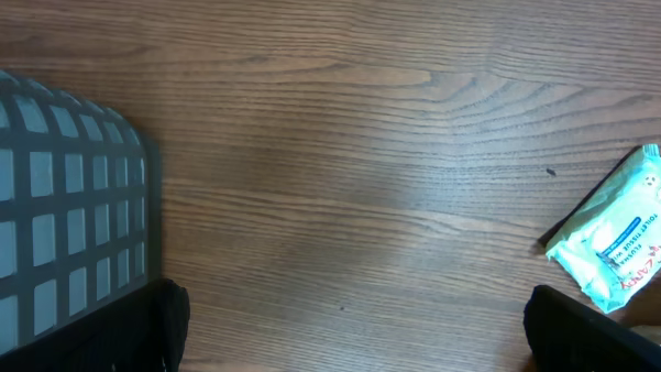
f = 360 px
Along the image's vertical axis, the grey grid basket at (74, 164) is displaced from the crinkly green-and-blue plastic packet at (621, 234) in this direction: up.
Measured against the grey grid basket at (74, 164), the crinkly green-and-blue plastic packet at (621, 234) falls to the right in the image.
